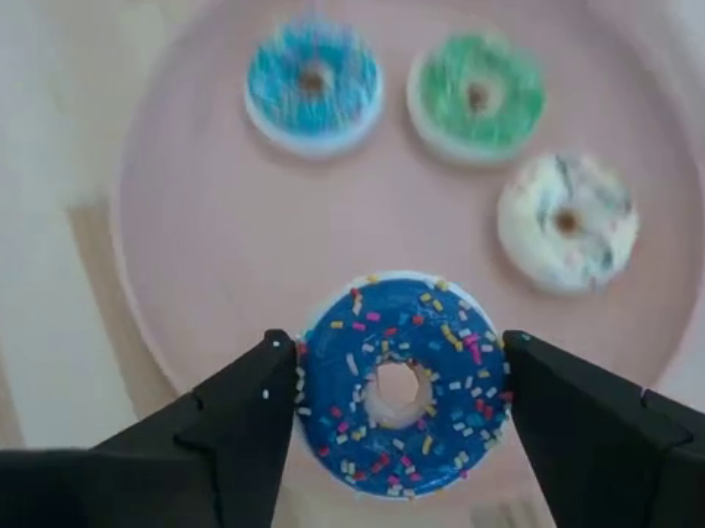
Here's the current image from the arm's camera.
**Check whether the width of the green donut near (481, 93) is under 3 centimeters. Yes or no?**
no

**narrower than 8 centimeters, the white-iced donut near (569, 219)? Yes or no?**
yes

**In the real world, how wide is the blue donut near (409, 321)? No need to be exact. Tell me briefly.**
I'd put it at 4 centimeters.

